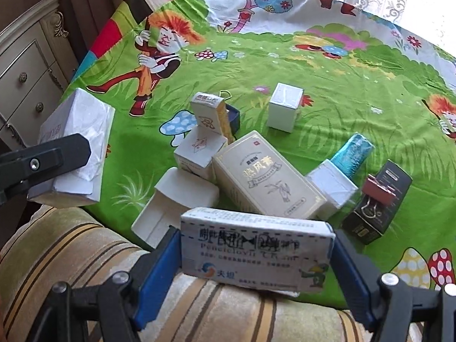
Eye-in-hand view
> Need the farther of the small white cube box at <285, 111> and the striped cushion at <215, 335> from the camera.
small white cube box
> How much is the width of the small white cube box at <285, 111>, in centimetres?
3.5
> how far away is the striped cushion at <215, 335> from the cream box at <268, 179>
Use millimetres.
128
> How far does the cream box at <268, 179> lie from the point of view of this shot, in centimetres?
19.6
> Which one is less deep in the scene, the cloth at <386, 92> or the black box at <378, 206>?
black box
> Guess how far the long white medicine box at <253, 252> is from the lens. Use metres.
0.102
